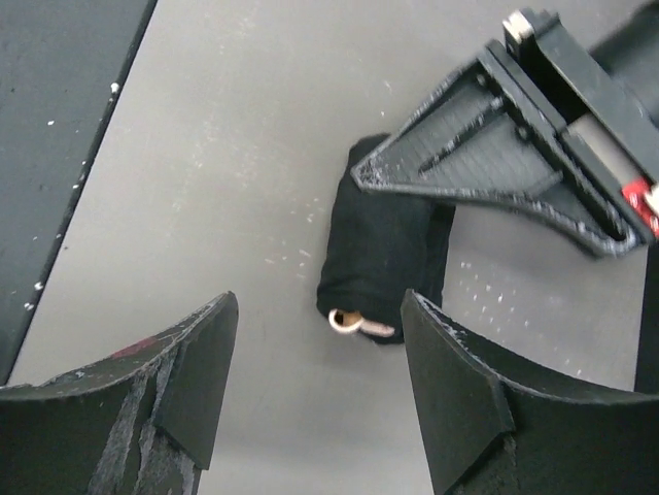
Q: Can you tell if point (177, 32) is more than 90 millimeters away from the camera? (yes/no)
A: yes
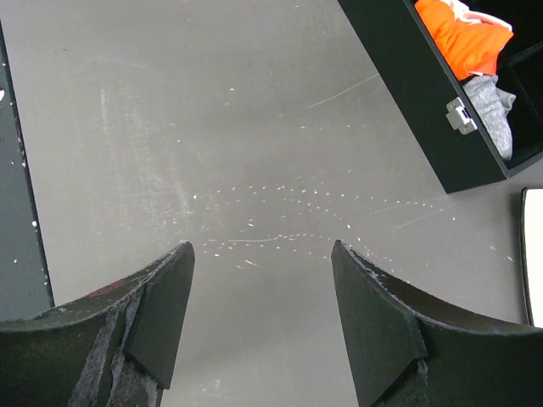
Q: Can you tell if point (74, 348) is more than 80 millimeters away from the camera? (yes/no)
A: no
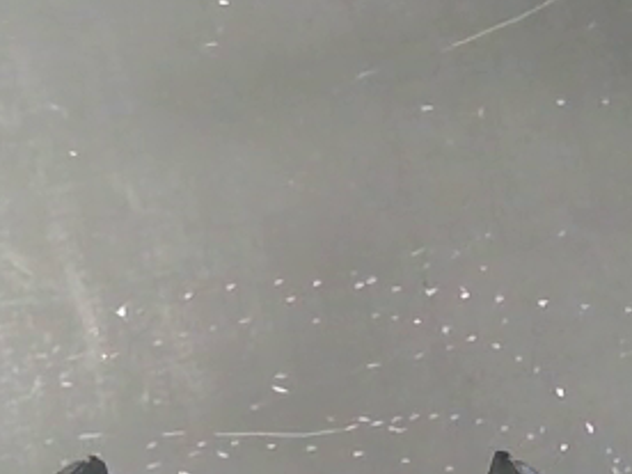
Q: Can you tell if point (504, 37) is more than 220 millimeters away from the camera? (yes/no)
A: yes
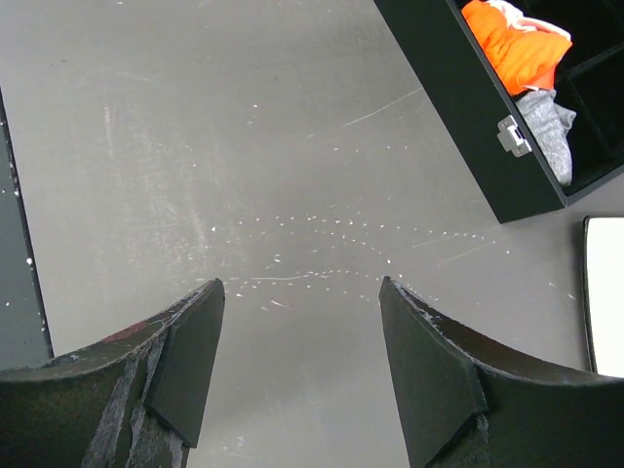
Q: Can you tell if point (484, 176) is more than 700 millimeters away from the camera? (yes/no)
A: no
